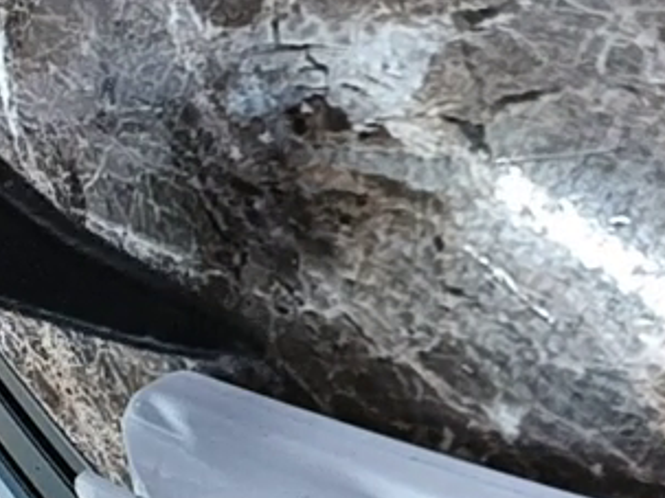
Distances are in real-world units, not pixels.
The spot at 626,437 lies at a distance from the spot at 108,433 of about 125 mm.
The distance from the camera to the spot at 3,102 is 164 mm.
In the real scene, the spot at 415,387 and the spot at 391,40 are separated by 49 mm, point to point.
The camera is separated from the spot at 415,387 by 108 mm.
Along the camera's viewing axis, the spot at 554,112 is 84 mm out.
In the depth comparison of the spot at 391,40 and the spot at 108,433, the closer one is the spot at 391,40.
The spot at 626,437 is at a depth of 89 mm.
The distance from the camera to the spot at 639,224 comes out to 81 mm.
